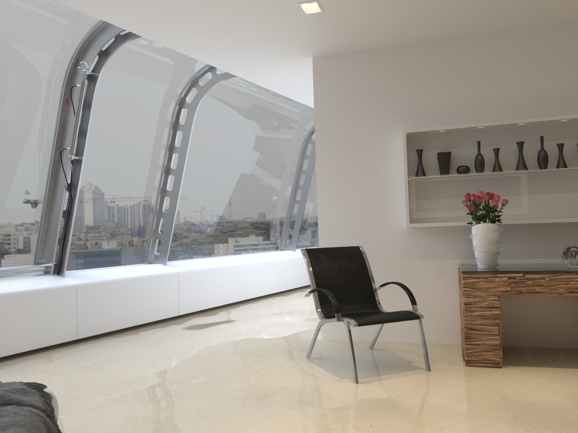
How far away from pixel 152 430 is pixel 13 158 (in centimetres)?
333

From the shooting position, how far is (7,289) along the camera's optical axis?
470 centimetres

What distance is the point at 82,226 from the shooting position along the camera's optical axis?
579cm

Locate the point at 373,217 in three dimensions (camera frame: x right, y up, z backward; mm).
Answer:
(840, -8, -4949)

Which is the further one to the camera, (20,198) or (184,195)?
(184,195)

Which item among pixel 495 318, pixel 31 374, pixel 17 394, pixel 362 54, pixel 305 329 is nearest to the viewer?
pixel 17 394

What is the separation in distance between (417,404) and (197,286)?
4293mm

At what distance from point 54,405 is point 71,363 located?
94.2 inches

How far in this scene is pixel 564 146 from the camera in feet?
14.1

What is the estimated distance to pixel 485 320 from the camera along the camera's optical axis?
3.91 metres

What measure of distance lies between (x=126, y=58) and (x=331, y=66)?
228 cm

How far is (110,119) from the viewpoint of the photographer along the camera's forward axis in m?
5.75

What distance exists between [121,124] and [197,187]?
168cm

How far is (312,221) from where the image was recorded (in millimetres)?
10714

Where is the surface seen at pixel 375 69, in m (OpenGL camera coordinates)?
(0.86, 1.47, -4.97)

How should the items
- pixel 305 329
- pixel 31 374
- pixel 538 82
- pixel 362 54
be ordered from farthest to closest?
pixel 305 329 > pixel 362 54 > pixel 538 82 > pixel 31 374

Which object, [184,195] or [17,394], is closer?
[17,394]

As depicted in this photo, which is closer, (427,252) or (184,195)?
(427,252)

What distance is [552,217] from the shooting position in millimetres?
4327

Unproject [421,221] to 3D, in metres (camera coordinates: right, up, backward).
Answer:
(1.23, -0.04, -4.65)

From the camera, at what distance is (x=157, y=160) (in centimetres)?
652

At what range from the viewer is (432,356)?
4312 mm

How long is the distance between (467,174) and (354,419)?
2.56 metres
